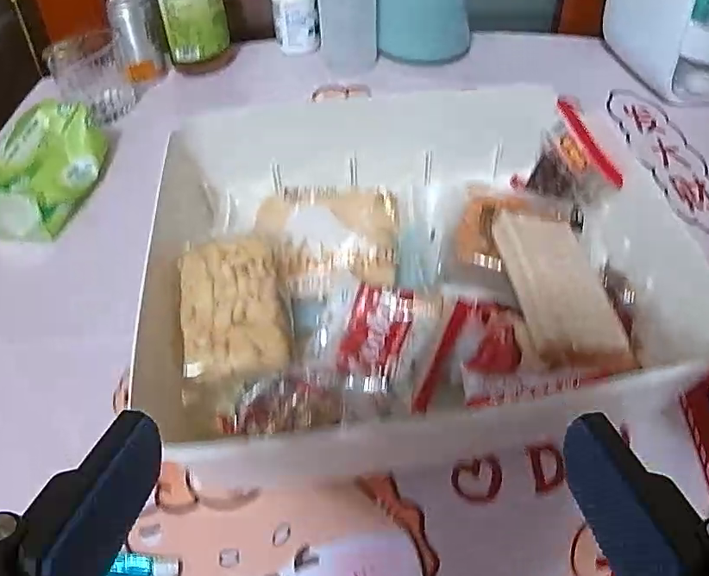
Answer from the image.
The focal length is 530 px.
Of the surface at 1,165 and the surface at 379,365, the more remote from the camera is the surface at 1,165.
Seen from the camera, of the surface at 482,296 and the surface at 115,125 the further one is the surface at 115,125.
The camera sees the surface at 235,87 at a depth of 52.8 centimeters.
